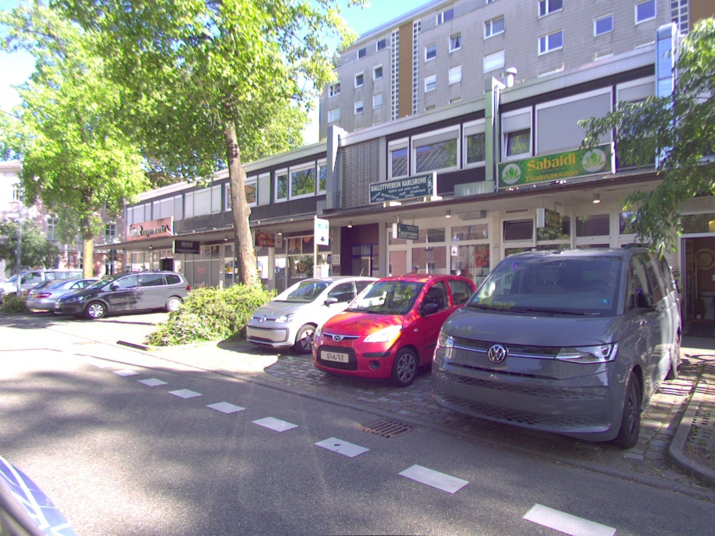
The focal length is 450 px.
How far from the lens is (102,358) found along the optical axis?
29.5 feet

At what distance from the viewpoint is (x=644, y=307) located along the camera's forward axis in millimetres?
4332

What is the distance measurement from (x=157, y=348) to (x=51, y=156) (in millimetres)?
13290

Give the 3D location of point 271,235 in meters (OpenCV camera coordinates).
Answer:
(-3.98, -1.48, 20.84)

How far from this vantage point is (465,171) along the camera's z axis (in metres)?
15.1

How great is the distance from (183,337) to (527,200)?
375 inches

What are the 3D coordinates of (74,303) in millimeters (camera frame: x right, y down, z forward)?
(-10034, 1222, 16344)

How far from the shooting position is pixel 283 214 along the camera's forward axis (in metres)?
22.0

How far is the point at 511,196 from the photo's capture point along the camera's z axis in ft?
38.6

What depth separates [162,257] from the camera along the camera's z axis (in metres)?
30.6

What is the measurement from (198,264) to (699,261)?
2433 cm

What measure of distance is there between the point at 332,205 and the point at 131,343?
10.3m

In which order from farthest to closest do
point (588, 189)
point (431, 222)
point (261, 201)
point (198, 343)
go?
1. point (261, 201)
2. point (431, 222)
3. point (588, 189)
4. point (198, 343)

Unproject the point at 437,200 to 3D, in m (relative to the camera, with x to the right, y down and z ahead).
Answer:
(2.41, -1.97, 13.27)

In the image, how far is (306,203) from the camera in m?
20.6

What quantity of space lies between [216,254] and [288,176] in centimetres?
742

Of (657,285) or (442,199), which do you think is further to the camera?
(442,199)

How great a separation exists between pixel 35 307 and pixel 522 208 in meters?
18.3

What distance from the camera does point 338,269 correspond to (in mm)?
19022

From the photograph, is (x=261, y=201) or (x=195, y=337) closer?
(x=195, y=337)

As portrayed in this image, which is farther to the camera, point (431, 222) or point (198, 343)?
point (431, 222)

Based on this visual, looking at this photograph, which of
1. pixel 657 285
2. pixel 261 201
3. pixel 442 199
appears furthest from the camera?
pixel 261 201

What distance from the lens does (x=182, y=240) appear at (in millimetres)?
25181
